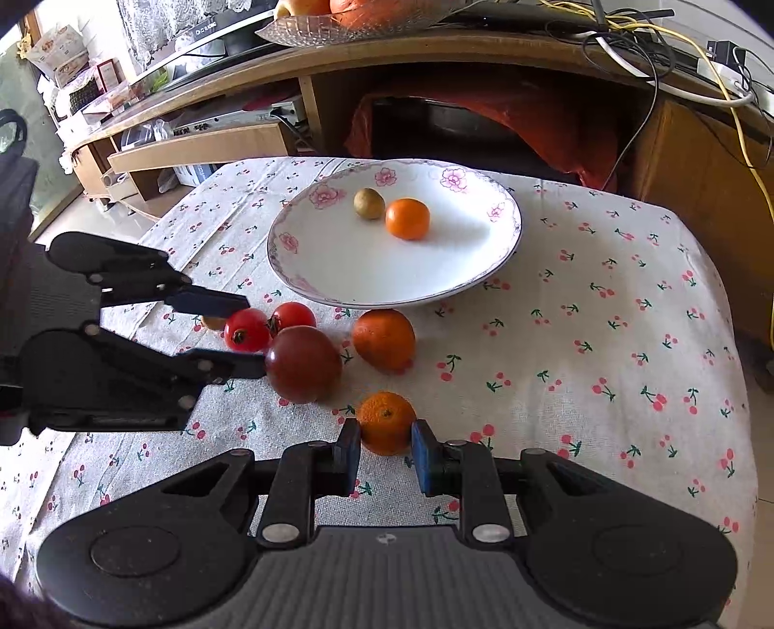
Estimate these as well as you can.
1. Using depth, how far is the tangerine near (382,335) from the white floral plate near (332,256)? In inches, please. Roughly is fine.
Roughly 4 inches in a straight line.
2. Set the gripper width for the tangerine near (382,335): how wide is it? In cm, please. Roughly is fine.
The tangerine near (382,335): about 3 centimeters.
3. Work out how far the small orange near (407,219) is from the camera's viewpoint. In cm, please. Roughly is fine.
Maybe 25 centimeters.
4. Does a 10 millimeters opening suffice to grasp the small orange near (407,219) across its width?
No.
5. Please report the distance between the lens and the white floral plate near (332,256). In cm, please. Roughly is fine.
Maybe 26 centimeters.
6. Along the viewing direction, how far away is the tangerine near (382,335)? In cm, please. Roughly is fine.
Maybe 19 centimeters.
